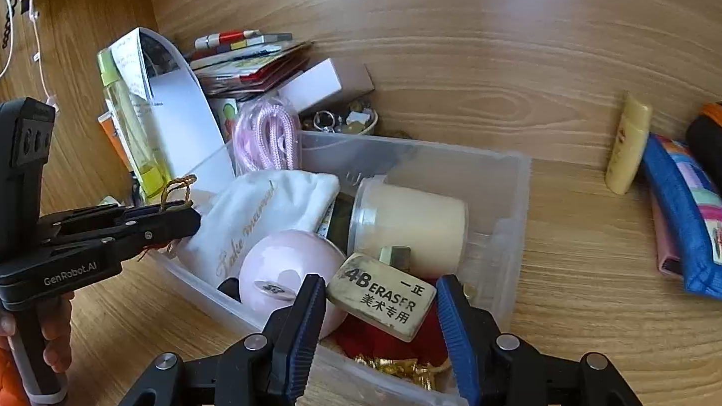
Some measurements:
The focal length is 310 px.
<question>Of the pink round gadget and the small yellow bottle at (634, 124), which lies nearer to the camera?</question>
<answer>The pink round gadget, I think.</answer>
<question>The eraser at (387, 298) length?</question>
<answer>I'd put the eraser at (387, 298) at 3.9 cm.</answer>
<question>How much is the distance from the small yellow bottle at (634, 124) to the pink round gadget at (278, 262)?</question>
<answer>~30.7 cm</answer>
